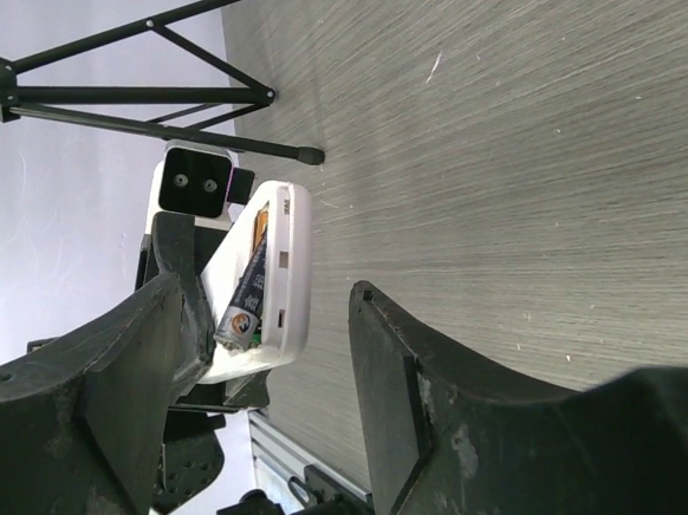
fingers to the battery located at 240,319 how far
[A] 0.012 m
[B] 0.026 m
A
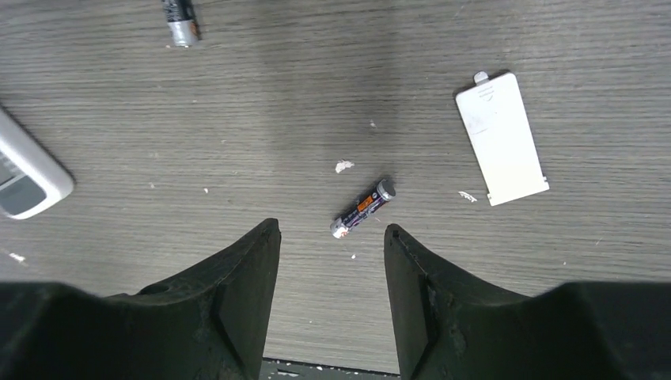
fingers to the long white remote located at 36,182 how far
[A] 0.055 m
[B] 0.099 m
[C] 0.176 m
C
